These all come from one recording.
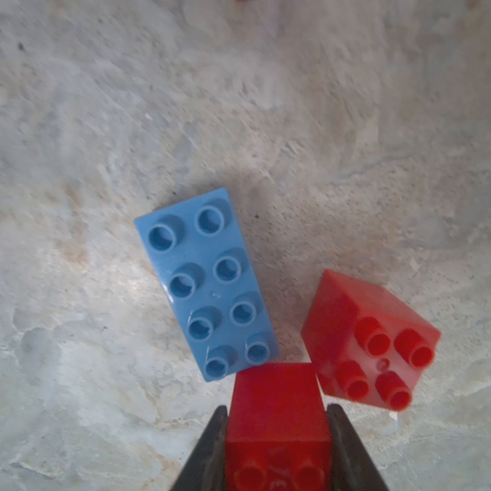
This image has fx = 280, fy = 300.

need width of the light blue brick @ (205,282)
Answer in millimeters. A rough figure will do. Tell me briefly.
The light blue brick @ (205,282): about 29 mm.
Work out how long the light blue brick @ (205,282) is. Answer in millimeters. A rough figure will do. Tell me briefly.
close to 61 mm
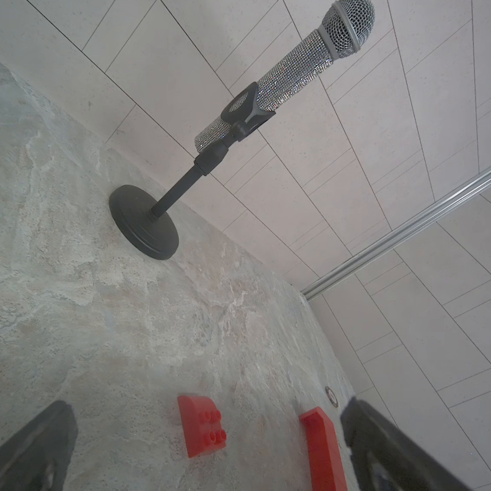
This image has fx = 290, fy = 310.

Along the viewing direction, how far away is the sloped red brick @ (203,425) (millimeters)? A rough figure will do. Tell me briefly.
Roughly 240 mm from the viewpoint.
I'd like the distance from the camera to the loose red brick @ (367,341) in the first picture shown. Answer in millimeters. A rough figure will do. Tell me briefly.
Looks like 84 mm.
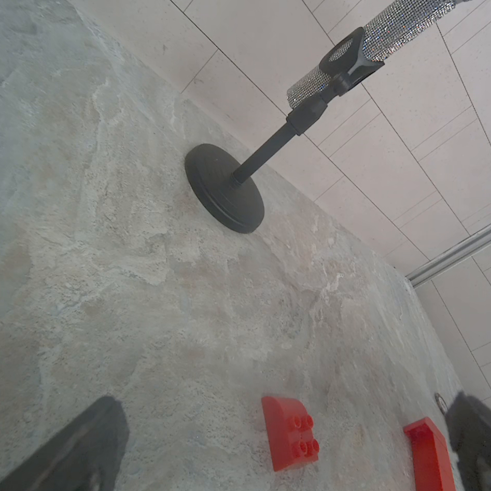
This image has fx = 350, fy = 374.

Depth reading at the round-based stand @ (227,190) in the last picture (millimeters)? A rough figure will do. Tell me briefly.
Estimated at 370 mm.
